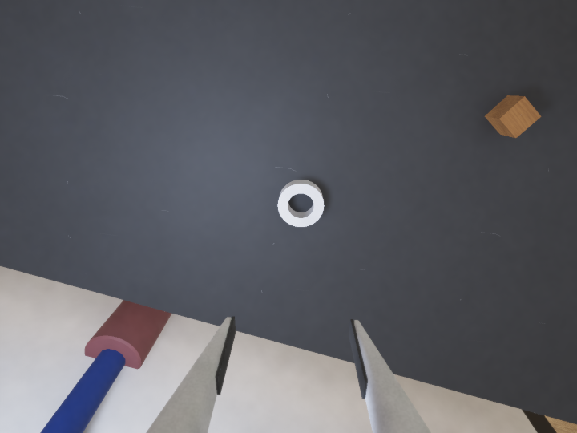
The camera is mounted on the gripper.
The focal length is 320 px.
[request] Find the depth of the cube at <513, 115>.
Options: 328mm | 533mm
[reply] 328mm
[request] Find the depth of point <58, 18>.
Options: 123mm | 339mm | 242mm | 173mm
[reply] 339mm
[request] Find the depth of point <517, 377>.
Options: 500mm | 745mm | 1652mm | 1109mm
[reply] 500mm
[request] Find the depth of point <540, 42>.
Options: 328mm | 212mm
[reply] 328mm
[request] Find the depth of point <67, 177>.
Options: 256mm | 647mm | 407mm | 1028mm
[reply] 407mm
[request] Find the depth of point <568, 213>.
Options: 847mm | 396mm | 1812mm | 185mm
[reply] 396mm
